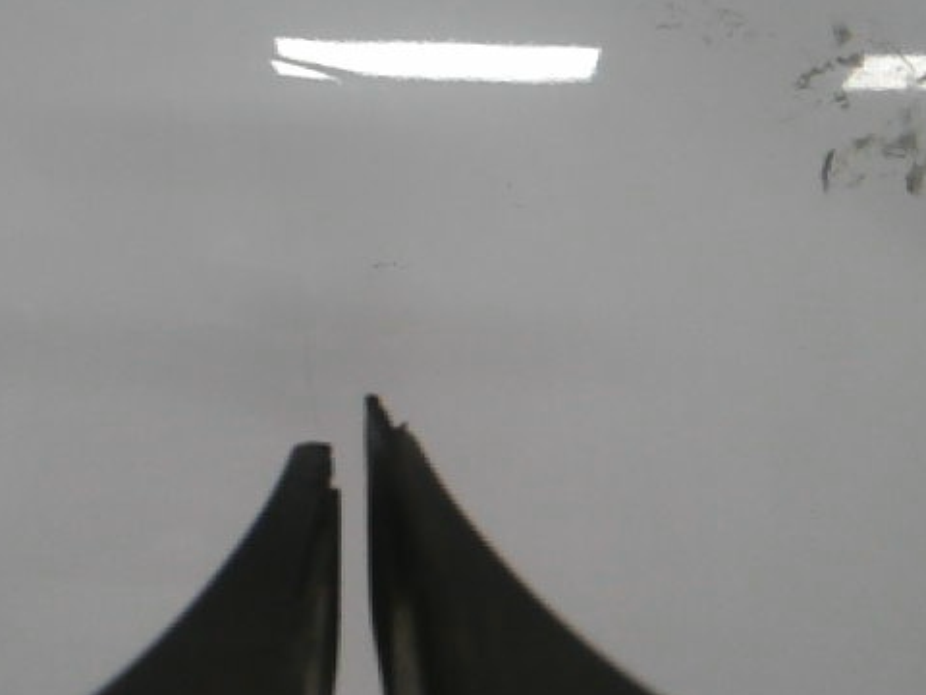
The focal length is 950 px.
Which way should the end effector shift to line up with the whiteboard at pixel column 18, row 290, left or right?
=> Left.
what is distance of the whiteboard at pixel column 18, row 290 to the camera
Give it in cm.
=> Approximately 34.8 cm.
